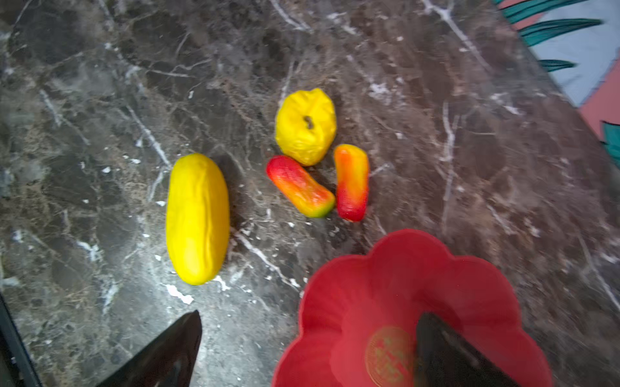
If this image were displayed mirrored, would the smooth oblong yellow fruit at (197, 218) show up on the right or left half?
A. left B. right
Answer:
B
Ranked by vertical place in the image, with rank 1 nearest the top edge, which of the smooth oblong yellow fruit at (197, 218) or the bumpy round yellow fruit at (305, 126) has the higher-numbered rank?
A. the smooth oblong yellow fruit B. the bumpy round yellow fruit
Answer:
A
With x increasing rightward in the image, would sorting the list [the smooth oblong yellow fruit at (197, 218), the bumpy round yellow fruit at (305, 126)] by descending x leave it unchanged?
A. no B. yes
Answer:
A
Calling sorted(objects, key=lambda o: o.y) on pixel coordinates with y pointing down, which is first, the smooth oblong yellow fruit at (197, 218) or the bumpy round yellow fruit at (305, 126)?
A. the smooth oblong yellow fruit B. the bumpy round yellow fruit
Answer:
B
